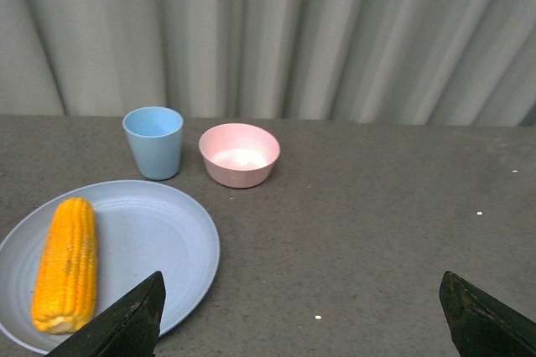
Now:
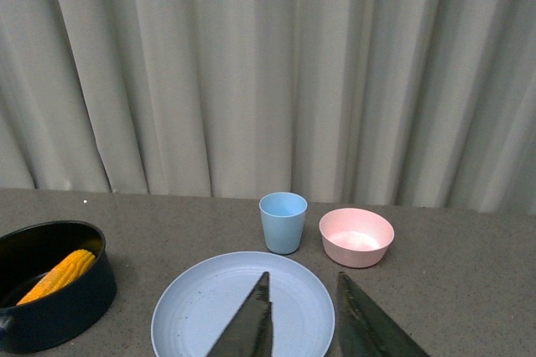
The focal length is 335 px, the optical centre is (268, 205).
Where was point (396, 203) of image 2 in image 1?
[283, 115]
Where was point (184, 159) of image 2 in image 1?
[14, 64]
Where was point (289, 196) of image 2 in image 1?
[161, 112]
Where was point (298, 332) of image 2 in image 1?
[181, 264]
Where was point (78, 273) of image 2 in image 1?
out of view
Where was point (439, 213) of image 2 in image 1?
[324, 125]
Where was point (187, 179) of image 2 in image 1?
[25, 92]
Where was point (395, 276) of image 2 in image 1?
[281, 193]
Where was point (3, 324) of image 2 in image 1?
out of view
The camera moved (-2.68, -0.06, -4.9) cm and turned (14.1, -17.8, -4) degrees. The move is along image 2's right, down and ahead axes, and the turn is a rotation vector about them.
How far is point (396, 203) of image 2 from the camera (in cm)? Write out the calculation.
In image 1: (283, 115)
Lens distortion: small
Without the rotation = (283, 115) rotated by (-14.1, 17.8, 4) degrees = (394, 202)
Shift in x = 394 - 396 = -2 px, too small to triangulate
Estimated depth ≈ 73.9 cm
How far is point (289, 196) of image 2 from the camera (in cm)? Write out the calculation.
In image 1: (161, 112)
Lens distortion: small
Without the rotation = (161, 112) rotated by (-14.1, 17.8, 4) degrees = (274, 196)
Shift in x = 274 - 289 = -15 px
Pixels from centre = 274 - 268 = 6 px
Depth = (focal length × move right - pixels from centre × move ahead) / shift = (335 × (-2.68) - 6 × (-4.9)) / (-15) = (-897.8 - (-29.4)) / (-15) = -868.4 / (-15) = 57.9 cm
